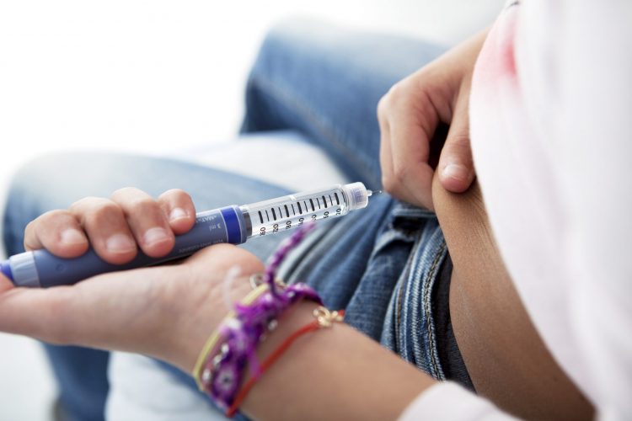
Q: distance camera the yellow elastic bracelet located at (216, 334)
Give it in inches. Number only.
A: 11.1
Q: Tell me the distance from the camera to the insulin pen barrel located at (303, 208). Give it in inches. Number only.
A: 14.6
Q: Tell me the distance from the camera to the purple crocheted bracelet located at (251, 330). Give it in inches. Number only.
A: 11.1
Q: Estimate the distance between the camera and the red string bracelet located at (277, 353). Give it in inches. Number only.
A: 11.2
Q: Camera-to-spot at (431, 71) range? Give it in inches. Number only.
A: 16.3
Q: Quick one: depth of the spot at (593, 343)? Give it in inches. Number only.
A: 9.8
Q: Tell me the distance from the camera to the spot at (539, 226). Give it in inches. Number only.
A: 10.9
